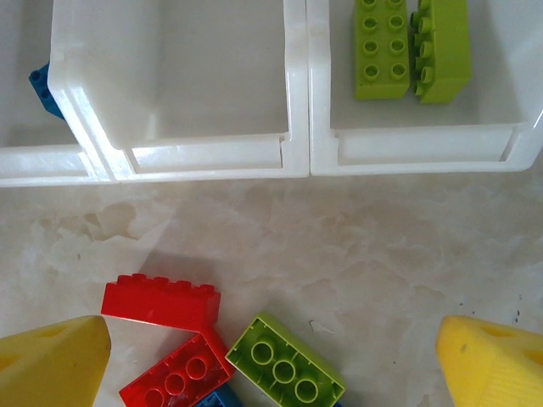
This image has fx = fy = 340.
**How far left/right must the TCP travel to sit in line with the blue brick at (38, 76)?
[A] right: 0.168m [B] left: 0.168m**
[B] left: 0.168m

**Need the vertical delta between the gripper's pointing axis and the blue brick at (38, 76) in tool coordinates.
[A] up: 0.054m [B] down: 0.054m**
[A] up: 0.054m

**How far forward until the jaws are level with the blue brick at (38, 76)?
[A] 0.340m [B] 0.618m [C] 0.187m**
[C] 0.187m

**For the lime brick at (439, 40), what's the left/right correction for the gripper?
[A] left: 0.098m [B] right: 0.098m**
[B] right: 0.098m

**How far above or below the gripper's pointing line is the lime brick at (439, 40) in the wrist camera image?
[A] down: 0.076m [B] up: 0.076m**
[B] up: 0.076m

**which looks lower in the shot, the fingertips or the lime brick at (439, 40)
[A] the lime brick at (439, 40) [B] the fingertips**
[B] the fingertips

